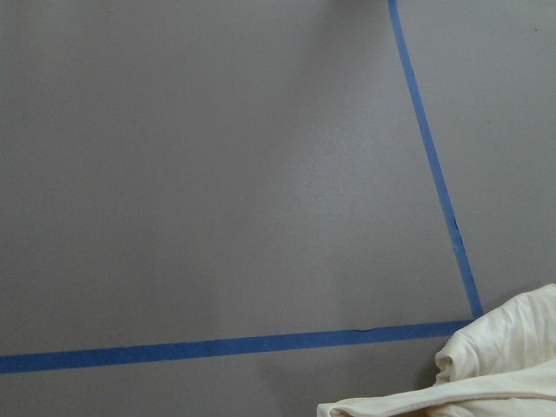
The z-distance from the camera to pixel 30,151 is 11.3 in.
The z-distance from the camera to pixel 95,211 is 11.0 in.
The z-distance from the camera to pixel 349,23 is 16.0 in.
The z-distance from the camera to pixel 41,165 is 11.2 in.
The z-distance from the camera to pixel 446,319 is 11.9 in.
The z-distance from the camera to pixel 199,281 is 10.8 in.
